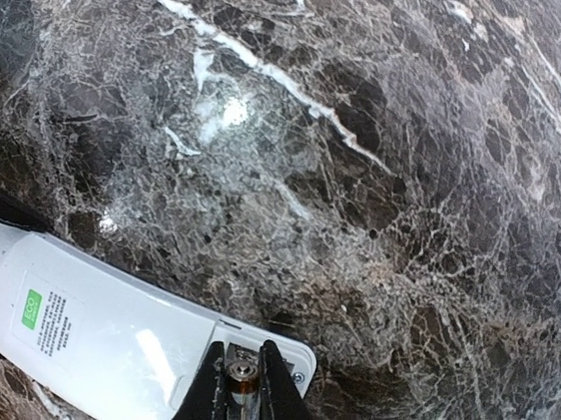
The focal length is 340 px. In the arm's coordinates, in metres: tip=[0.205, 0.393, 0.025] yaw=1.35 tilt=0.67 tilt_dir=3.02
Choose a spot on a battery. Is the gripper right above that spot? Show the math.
Battery: pixel (244, 370)
Spot straight below the gripper: (246, 340)
Offset right in the image ≈ 0.002 m
Offset up in the image ≈ 0.000 m
Image right, in the arm's axes = (cos(yaw), sin(yaw)) = (cos(1.35), sin(1.35)) = (0.219, 0.976)
Image up, in the arm's axes = (-sin(yaw), cos(yaw)) = (-0.976, 0.219)
Move = offset right · image right + offset up · image up = 0.002 · (0.219, 0.976) + 0.000 · (-0.976, 0.219) = (0.000, 0.002) m
Goal = tip + move = (0.205, 0.393) + (0.000, 0.002) = (0.205, 0.395) m
Length of the move = √(0.000² + 0.002²) = 0.002 m
Lined up (within 0.02 m)? 0.002 < 0.02, so yes
